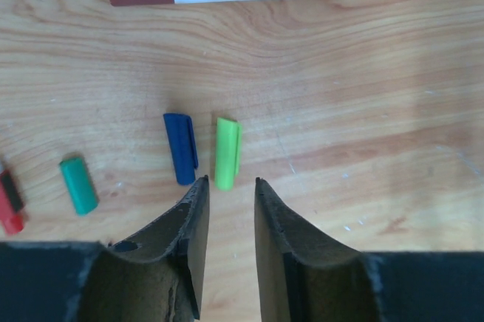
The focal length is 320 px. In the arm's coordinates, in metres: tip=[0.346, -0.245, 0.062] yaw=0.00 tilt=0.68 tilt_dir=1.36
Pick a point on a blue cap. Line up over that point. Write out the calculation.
Blue cap: pixel (178, 122)
Spot straight below the gripper: (222, 165)
Gap right in the picture ≈ -0.024 m
Gap up in the picture ≈ 0.025 m
Picture right, in the arm's axes = (cos(yaw), sin(yaw)) = (cos(0.00), sin(0.00)) = (1.000, 0.000)
Picture up, in the arm's axes = (-sin(yaw), cos(yaw)) = (0.000, 1.000)
Move = gap right × picture right + gap up × picture up = -0.024 × (1.000, 0.000) + 0.025 × (0.000, 1.000) = (-0.024, 0.025) m
New position = tip + move = (0.346, -0.245) + (-0.024, 0.025) = (0.322, -0.220) m
Length of the move = √((-0.024)² + 0.025²) = 0.035 m
Lined up before the move (within 0.02 m)? 0.035 ≥ 0.02, so no
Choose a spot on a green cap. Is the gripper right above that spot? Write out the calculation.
Green cap: pixel (228, 128)
Spot straight below the gripper: (222, 165)
Gap right in the picture ≈ 0.003 m
Gap up in the picture ≈ 0.022 m
Picture right, in the arm's axes = (cos(yaw), sin(yaw)) = (cos(0.00), sin(0.00)) = (1.000, 0.000)
Picture up, in the arm's axes = (-sin(yaw), cos(yaw)) = (0.000, 1.000)
Move = gap right × picture right + gap up × picture up = 0.003 × (1.000, 0.000) + 0.022 × (0.000, 1.000) = (0.003, 0.022) m
New position = tip + move = (0.346, -0.245) + (0.003, 0.022) = (0.349, -0.223) m
Length of the move = √(0.003² + 0.022²) = 0.022 m
Lined up (within 0.02 m)? 0.022 ≥ 0.02, so no
